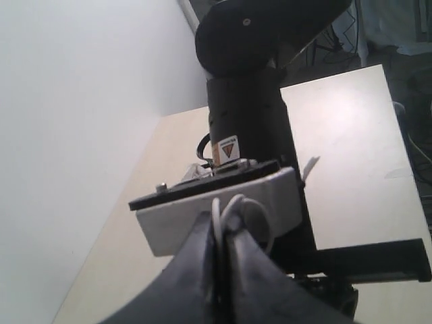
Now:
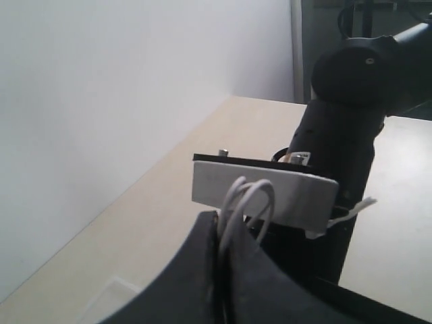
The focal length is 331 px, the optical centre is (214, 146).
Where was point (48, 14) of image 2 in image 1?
out of view
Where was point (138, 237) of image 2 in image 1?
[117, 297]
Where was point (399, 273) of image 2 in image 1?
[368, 221]
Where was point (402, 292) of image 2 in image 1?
[378, 238]
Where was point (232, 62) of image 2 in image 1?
[149, 86]
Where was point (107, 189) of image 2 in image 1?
[67, 262]
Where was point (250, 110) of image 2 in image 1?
[184, 124]
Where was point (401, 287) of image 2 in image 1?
[375, 234]
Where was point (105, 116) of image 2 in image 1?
[34, 189]
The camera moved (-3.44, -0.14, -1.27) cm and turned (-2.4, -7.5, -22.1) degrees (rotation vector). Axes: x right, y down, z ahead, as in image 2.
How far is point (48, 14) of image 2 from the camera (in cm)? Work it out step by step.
Same point in image 1: out of view, so can't triangulate
Depth by eye: about 60.2 cm
